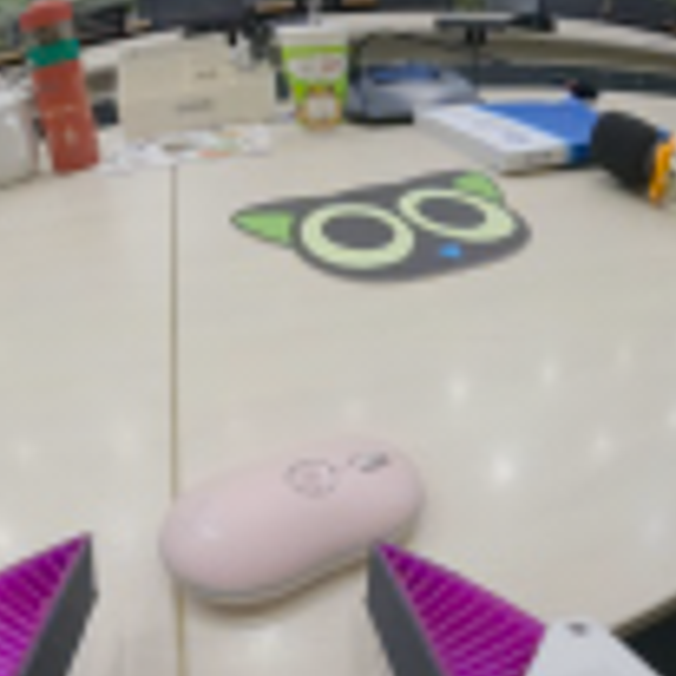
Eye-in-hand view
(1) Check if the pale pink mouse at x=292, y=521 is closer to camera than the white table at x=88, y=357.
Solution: yep
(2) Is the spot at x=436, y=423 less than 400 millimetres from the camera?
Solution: yep
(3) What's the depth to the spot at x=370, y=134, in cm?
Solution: 68.4 centimetres
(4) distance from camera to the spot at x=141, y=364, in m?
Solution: 0.321 metres
